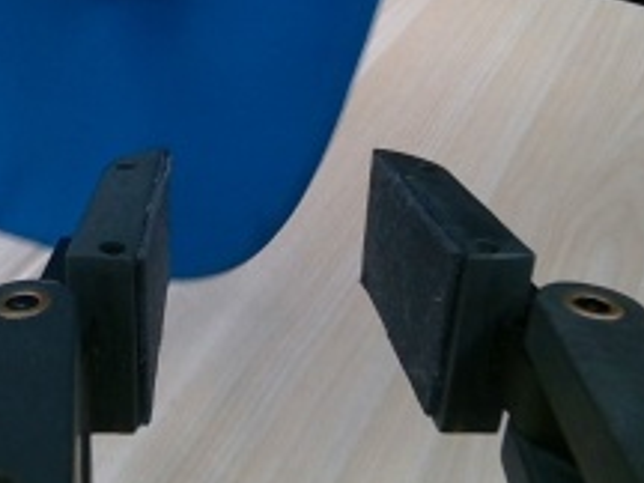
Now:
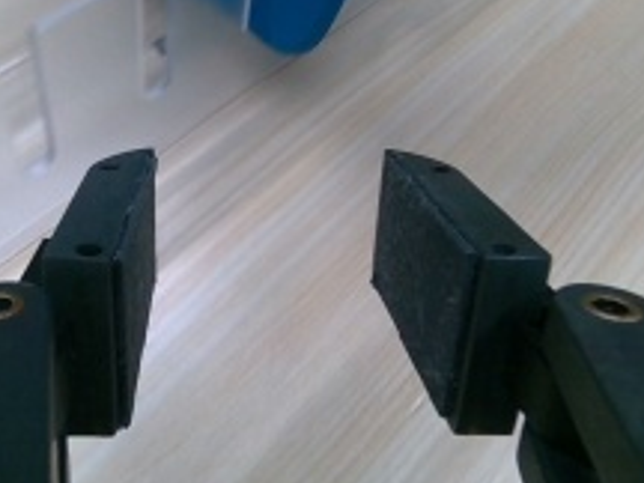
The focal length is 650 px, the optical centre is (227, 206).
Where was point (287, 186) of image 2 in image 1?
out of view
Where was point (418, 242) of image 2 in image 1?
on the gripper
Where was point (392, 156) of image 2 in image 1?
on the gripper
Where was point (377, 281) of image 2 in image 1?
on the gripper
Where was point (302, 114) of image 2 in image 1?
out of view
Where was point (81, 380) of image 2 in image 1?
on the gripper
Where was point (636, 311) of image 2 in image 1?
on the gripper
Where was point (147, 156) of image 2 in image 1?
on the gripper
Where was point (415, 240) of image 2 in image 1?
on the gripper
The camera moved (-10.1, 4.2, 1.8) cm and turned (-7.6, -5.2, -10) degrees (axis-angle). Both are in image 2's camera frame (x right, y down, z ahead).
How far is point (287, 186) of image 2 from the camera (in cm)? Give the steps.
In image 1: out of view, so can't triangulate
Estimated depth: about 19.7 cm
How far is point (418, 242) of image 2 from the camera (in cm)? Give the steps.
In image 1: it moves with the camera, so can't triangulate
Estimated depth: about 9.5 cm
